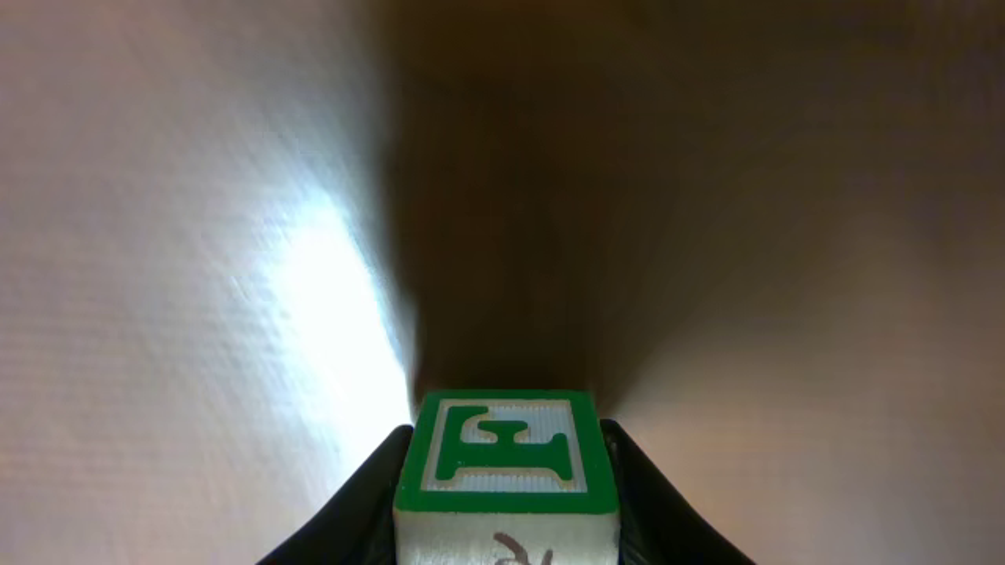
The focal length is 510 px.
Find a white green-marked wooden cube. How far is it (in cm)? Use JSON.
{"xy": [507, 493], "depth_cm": 7.3}
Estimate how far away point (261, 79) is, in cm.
7.0
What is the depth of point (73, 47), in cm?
6.8
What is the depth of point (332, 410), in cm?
9.9
